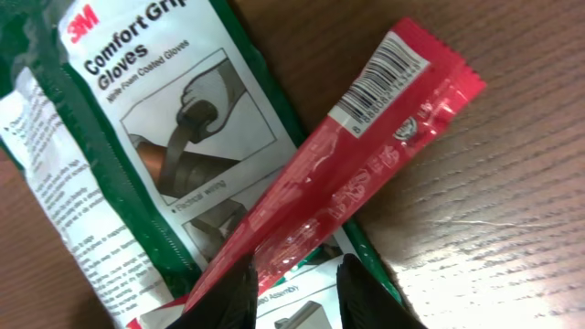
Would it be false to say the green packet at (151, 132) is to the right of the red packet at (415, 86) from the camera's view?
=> yes
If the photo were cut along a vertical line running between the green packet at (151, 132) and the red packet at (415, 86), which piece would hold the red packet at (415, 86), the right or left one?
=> right
